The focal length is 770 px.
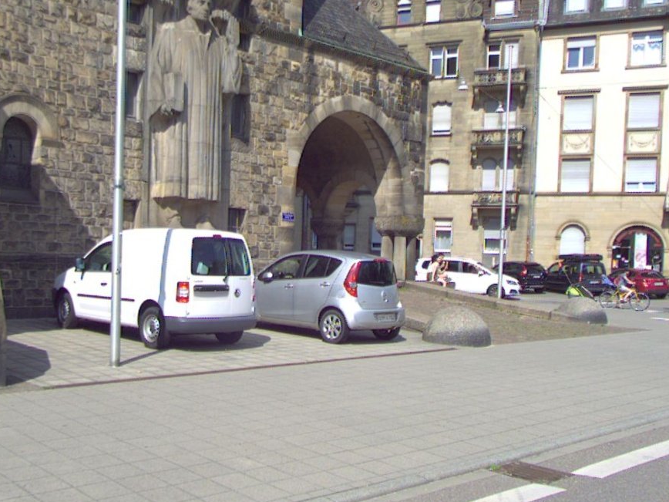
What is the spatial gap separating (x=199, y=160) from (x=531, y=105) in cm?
3597

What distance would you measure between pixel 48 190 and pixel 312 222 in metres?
11.9

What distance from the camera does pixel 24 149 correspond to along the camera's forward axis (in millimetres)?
14807

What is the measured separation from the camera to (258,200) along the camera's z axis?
1885 centimetres

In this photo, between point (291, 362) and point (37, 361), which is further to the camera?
point (291, 362)

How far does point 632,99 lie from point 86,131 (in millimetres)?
39356

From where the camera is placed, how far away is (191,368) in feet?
32.1

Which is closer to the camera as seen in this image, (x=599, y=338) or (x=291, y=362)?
(x=291, y=362)

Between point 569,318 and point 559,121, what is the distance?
99.5 ft

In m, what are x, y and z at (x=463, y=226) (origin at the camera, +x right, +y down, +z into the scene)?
(8.01, -1.47, 50.08)

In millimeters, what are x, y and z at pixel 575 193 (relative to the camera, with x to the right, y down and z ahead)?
(14139, -3254, 48076)

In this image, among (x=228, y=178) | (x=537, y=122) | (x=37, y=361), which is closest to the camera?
(x=37, y=361)

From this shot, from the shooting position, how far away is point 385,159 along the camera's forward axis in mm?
23235

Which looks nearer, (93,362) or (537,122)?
(93,362)

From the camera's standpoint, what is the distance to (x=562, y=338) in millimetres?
16071

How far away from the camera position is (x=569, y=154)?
4829 cm

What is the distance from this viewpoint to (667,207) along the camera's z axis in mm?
46562

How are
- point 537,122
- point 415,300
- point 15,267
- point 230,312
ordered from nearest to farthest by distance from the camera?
point 230,312 < point 15,267 < point 415,300 < point 537,122

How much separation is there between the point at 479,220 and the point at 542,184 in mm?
4204

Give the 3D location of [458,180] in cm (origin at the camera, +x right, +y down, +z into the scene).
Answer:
(772, -424, 5025)

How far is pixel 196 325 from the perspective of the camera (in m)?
11.2

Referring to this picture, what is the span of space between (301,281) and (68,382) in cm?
619

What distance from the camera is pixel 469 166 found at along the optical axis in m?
50.0
